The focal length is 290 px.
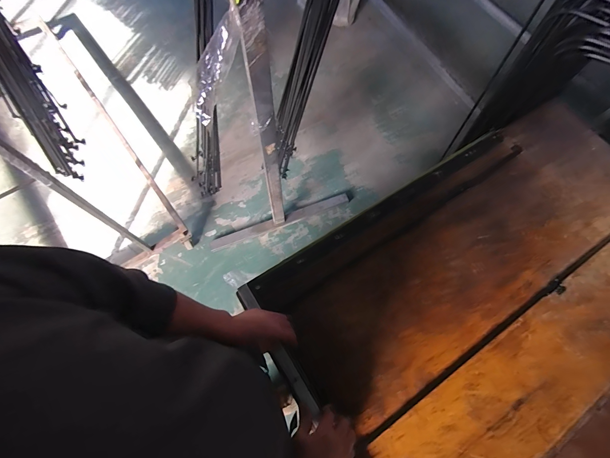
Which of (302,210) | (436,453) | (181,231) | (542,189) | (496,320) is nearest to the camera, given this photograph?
(436,453)

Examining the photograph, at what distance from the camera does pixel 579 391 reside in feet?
2.15

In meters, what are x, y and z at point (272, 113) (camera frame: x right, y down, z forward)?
(-0.092, -0.329, 0.838)

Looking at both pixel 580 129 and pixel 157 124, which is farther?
pixel 157 124

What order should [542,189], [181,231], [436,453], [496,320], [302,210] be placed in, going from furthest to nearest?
[302,210], [181,231], [542,189], [496,320], [436,453]

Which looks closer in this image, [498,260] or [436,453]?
[436,453]

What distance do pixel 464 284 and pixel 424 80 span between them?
164.9cm

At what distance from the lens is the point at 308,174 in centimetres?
171.3

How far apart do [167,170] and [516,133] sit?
1671mm

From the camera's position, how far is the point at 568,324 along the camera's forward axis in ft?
2.34

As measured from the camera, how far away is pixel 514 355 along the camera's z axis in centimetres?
68.3

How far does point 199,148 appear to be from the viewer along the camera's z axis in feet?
3.70

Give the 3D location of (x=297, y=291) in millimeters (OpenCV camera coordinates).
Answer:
(-20, 153, 717)

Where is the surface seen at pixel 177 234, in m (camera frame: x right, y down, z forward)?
(-0.612, 0.025, 1.420)

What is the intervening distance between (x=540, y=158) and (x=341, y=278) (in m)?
0.72

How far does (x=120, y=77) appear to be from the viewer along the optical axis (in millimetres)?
2008

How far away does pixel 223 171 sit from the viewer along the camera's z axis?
1.72 metres

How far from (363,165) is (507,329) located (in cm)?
119.2

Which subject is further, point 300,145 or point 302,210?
point 300,145

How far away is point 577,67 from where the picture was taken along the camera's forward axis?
92.9 centimetres

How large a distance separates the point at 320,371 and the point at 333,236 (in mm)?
321

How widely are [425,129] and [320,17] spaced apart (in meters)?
1.24

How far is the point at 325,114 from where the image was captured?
1875mm
